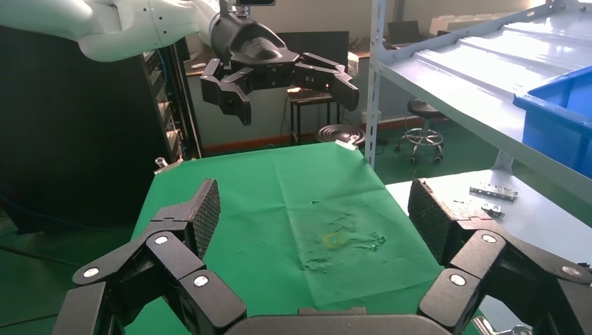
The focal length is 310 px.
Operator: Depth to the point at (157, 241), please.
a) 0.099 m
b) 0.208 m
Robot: a)
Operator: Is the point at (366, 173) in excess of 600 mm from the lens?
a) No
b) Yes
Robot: b)
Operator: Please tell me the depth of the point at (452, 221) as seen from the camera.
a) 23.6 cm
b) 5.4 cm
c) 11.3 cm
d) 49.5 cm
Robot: c)
